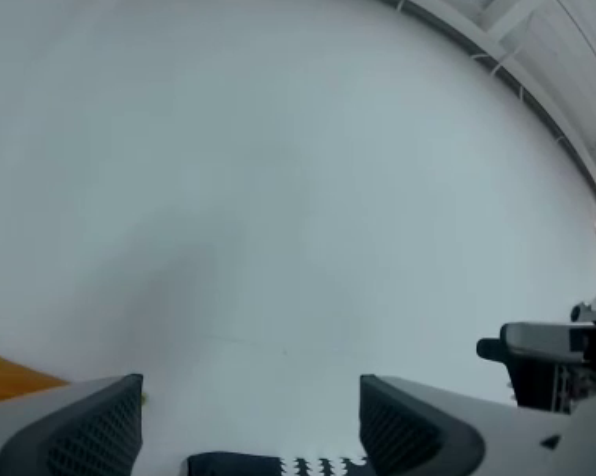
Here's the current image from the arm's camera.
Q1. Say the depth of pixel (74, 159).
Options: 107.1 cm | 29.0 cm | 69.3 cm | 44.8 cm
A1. 44.8 cm

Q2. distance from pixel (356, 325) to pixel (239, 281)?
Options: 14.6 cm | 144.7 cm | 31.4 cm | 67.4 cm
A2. 31.4 cm

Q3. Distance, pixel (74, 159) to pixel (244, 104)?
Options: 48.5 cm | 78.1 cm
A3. 48.5 cm

